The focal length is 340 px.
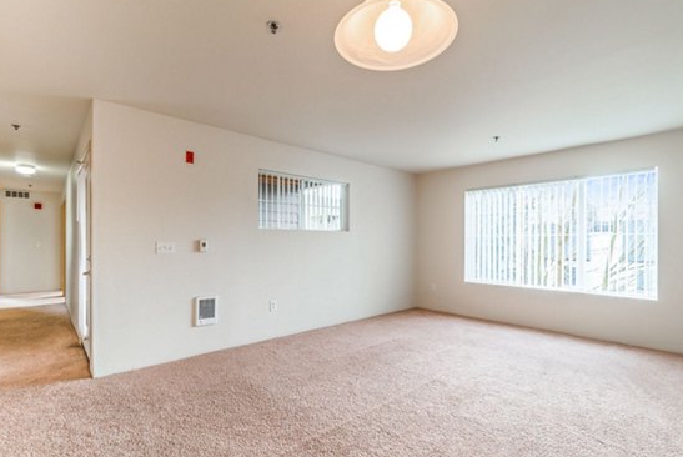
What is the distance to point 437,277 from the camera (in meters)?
5.93

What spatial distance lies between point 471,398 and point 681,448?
3.88 feet

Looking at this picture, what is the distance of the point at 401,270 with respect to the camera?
6.01 m

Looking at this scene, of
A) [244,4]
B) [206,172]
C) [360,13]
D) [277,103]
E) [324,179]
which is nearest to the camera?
[360,13]

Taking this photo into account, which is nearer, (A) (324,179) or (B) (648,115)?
(B) (648,115)

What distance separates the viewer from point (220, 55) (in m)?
2.32

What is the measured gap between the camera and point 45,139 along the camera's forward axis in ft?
13.7

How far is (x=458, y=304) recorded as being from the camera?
5601 mm

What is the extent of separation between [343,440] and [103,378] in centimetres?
229

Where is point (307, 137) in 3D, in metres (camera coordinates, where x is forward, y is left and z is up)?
(4.17, 0.41, 1.11)

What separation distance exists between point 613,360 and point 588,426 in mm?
1715

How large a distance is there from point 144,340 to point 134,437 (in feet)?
4.46

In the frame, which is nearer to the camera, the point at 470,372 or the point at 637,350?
the point at 470,372

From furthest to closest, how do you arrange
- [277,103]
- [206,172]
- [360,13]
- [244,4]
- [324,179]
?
1. [324,179]
2. [206,172]
3. [277,103]
4. [244,4]
5. [360,13]

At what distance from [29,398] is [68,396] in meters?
0.26

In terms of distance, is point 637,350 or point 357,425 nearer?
point 357,425

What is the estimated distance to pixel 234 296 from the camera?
12.8 ft

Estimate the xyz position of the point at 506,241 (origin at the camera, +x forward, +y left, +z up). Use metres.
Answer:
(5.21, -2.55, -0.21)

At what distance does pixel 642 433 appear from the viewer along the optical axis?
2.11 m

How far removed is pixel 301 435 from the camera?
2086mm

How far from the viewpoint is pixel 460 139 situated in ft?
13.6

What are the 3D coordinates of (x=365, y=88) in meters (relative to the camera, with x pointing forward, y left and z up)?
(2.80, -0.19, 1.15)

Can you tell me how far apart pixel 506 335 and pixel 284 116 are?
12.6 ft
